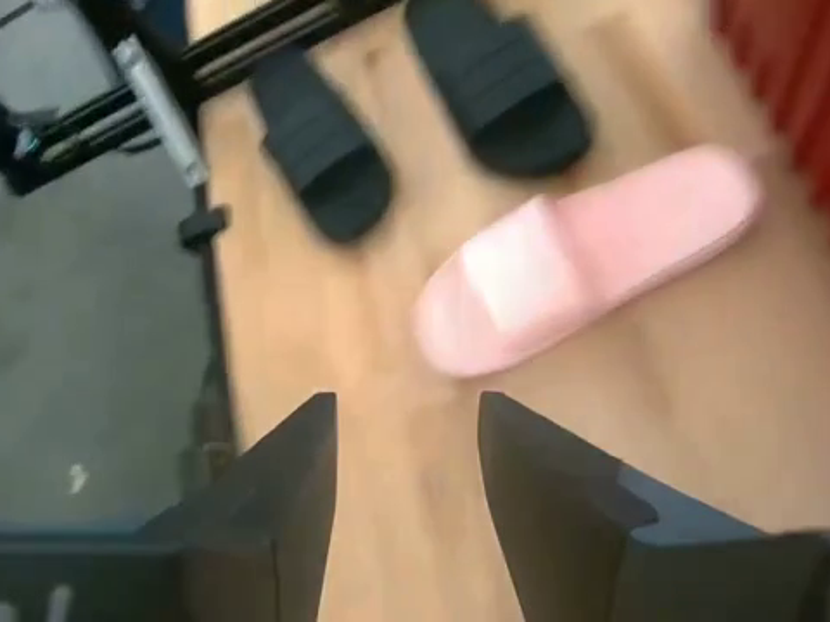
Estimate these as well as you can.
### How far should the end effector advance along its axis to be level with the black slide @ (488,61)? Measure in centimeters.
39.9 cm

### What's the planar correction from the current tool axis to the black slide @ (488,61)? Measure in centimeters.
right: 9.1 cm and up: 8.9 cm

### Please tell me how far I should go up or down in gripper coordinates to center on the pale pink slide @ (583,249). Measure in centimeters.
down: 4.4 cm

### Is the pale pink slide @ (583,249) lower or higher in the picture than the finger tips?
higher

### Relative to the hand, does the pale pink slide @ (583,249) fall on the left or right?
right

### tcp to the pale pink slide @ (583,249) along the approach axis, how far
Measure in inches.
12.1 in

